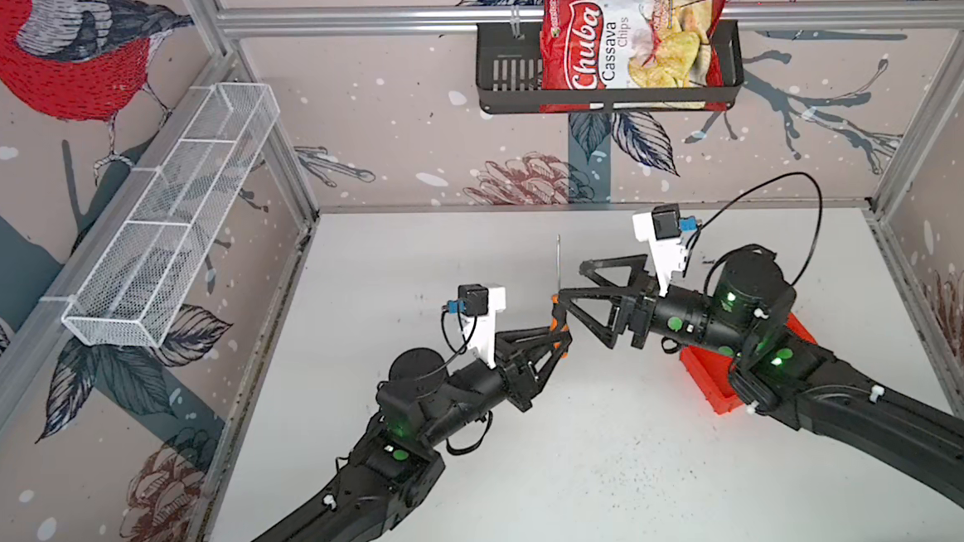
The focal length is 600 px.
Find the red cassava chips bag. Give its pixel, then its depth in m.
(617, 42), 0.888 m
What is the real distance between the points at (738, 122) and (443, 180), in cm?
59.2
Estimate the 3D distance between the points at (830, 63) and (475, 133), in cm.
64.6
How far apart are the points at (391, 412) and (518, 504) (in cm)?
36.6
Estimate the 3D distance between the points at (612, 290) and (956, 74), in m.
0.80
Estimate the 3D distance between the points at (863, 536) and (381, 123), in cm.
103.1
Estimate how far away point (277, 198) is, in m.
1.18
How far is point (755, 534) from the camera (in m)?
0.83
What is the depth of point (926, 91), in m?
1.07
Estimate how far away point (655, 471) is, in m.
0.89
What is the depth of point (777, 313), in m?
0.55
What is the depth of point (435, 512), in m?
0.86
